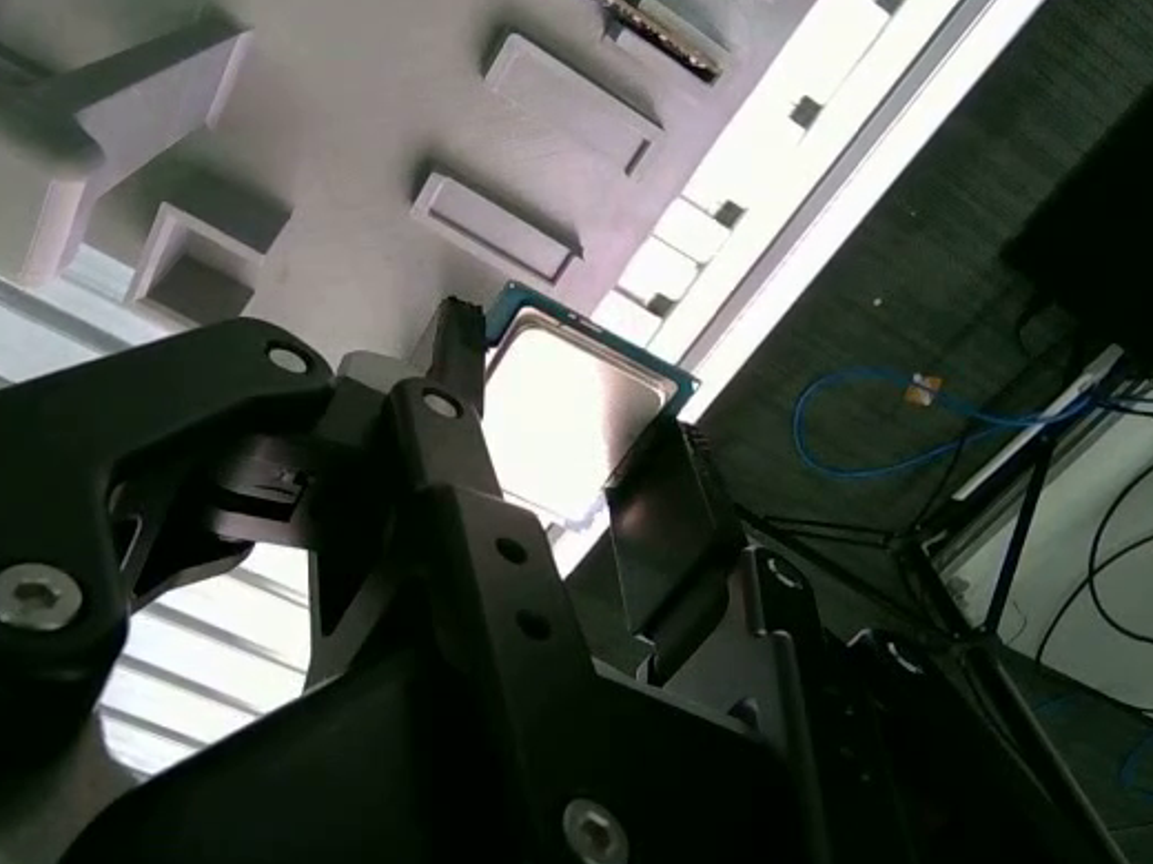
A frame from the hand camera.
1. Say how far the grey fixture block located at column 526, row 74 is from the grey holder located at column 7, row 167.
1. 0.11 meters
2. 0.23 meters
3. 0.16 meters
3
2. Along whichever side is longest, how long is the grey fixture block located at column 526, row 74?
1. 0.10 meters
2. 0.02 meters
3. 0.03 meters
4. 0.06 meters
4
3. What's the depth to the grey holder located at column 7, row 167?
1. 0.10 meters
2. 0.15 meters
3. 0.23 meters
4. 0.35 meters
2
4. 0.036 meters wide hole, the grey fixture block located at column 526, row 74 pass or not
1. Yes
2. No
1
